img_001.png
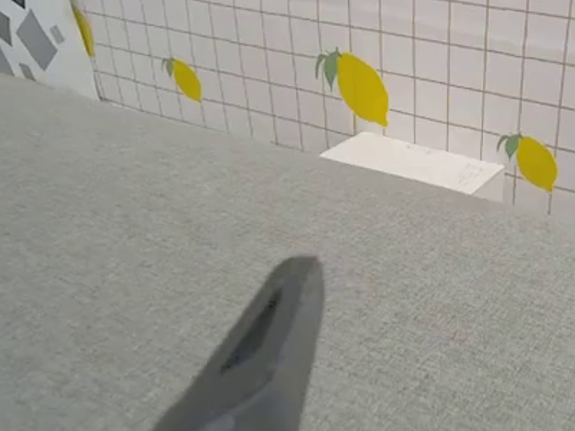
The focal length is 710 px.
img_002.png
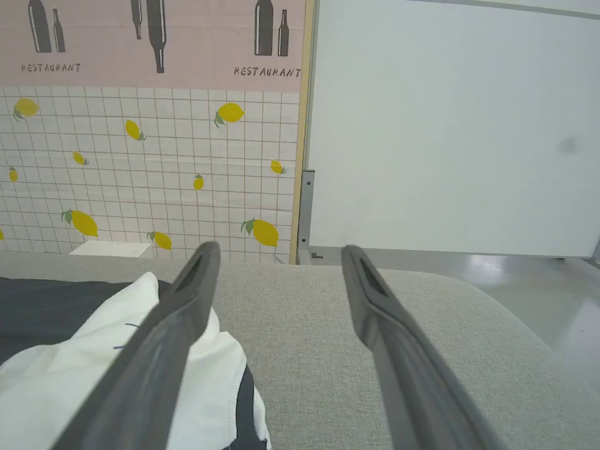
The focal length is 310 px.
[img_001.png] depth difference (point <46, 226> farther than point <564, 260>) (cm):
5.1
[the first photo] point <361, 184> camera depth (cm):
34.1
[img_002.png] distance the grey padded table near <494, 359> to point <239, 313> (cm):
26.7
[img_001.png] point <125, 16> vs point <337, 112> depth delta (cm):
20.7
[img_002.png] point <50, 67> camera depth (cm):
76.7
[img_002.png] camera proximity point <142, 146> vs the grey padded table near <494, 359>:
grey padded table near <494, 359>
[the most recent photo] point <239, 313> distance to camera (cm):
35.0
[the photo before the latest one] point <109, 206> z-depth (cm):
32.7
